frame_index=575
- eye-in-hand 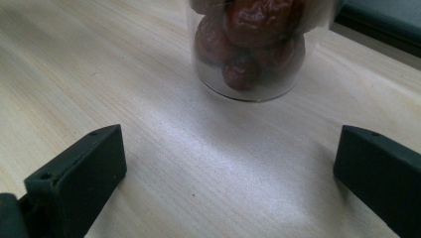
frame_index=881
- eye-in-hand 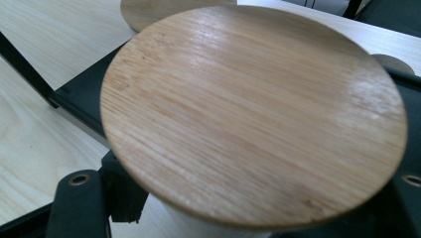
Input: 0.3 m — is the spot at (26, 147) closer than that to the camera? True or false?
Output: true
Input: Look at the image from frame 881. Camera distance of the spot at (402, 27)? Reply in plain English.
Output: 0.636 m or so.
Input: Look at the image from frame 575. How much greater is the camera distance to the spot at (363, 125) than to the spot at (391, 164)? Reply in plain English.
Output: The spot at (363, 125) is farther by 0.045 m.
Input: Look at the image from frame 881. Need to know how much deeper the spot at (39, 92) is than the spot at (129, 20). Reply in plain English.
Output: The gap is 0.070 m.
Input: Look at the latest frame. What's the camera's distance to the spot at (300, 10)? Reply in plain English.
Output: The depth is 0.317 m.
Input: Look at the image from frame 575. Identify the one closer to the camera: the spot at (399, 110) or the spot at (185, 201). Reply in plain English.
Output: The spot at (185, 201) is nearer.
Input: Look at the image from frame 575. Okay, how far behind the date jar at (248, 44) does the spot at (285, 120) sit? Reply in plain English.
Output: 0.025 m.
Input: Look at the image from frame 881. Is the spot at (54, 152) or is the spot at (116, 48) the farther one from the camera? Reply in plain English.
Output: I think the spot at (116, 48).
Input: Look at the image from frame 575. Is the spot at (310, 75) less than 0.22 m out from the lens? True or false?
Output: true
